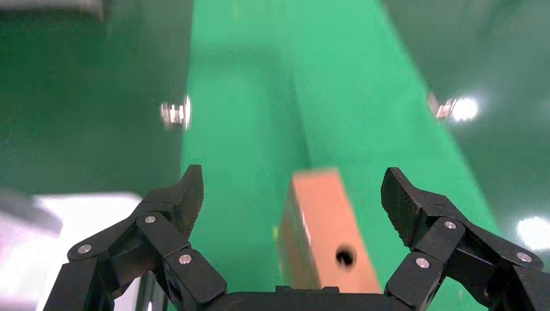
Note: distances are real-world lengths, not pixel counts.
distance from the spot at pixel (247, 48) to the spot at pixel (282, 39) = 10 cm.
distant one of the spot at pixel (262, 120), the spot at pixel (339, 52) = The spot at pixel (339, 52).
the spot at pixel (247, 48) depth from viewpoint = 69 cm.
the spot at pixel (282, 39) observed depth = 72 cm.
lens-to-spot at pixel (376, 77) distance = 68 cm.
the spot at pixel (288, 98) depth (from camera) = 63 cm.
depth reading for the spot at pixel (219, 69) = 66 cm.
